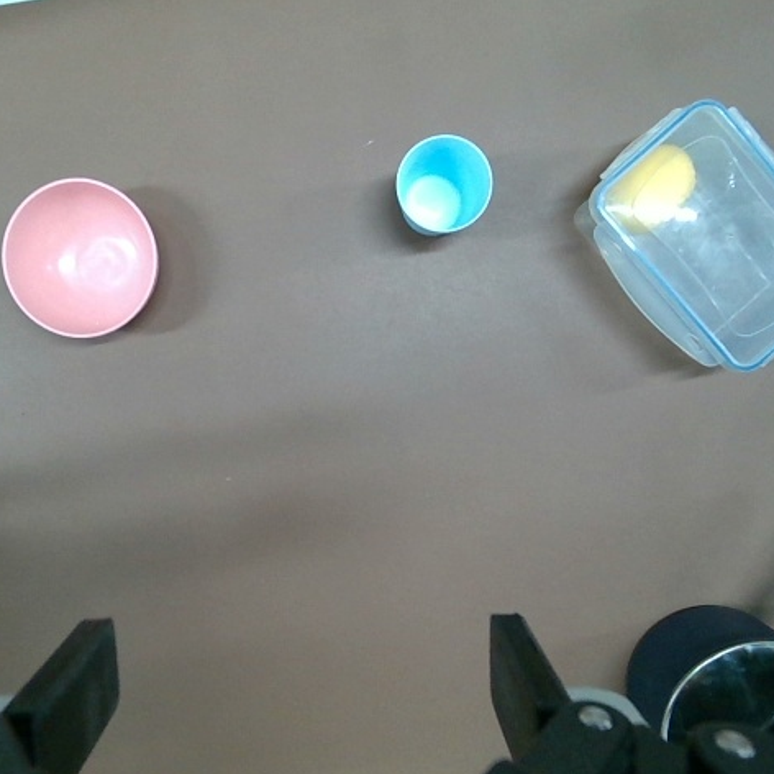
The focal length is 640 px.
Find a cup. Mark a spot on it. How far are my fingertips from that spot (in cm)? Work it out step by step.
Where the fingertips would meet: at (306, 623), depth ≈ 16.4 cm
Cup: at (445, 181), depth ≈ 56.8 cm
Forward = object depth − fingertip depth = 56.8 − 16.4 = 40.4 cm
Right of the fingertips ≈ 9.8 cm
Down from the fingertips ≈ -25.0 cm
Total distance = √(forward² + right² + down²) = √(40.4² + 9.8² + (-25.0)²) = 48.5 cm
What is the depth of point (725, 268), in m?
0.54
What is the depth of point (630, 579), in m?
0.61
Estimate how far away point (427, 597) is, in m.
0.61
